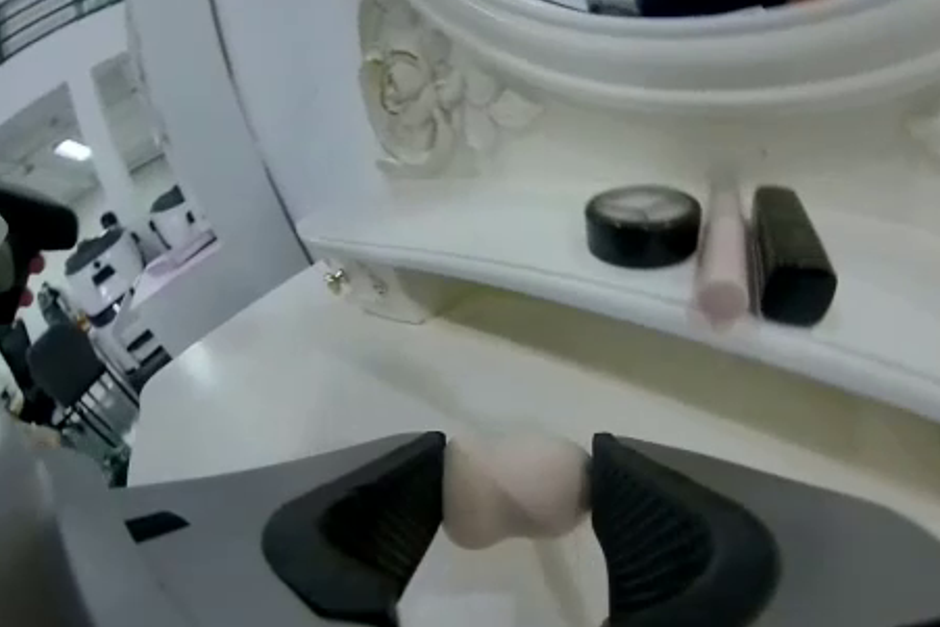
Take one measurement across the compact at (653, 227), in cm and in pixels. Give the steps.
Actual size ≈ 4.6 cm
Edge pixels: (586, 227), (699, 227)
Size in pixels = 699 − 586 = 113 px
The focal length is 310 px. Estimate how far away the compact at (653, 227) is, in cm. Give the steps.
Depth = focal length × actual size / size in pixels = 310 × 4.6 / 113 = 12.6 cm
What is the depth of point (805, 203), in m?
0.141
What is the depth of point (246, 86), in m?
0.690
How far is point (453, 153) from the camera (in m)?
0.284
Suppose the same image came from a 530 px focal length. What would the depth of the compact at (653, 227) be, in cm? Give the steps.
Depth = focal length × actual size / size in pixels = 530 × 4.6 / 113 = 21.6 cm
